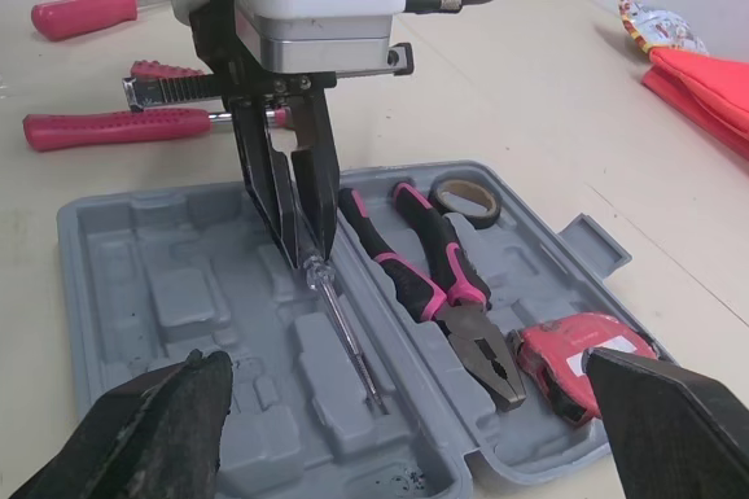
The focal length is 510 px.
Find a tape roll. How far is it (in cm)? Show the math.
Position in the image: (455, 195)
Endpoints: (434, 187), (499, 216)
Span in the image = sqrt((499 - 434)**2 + (216 - 187)**2) = 71 px
Real span ~ 4.5 cm
Depth = focal length * real span / span in the image = 510 * 4.5 / 71 = 32.3 cm
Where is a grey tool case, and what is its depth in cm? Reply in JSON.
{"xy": [331, 482], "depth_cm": 18.2}
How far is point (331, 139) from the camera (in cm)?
21.9
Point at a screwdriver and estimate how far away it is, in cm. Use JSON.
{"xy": [319, 272], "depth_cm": 23.6}
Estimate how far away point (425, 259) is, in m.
0.273
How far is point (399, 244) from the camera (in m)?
0.279
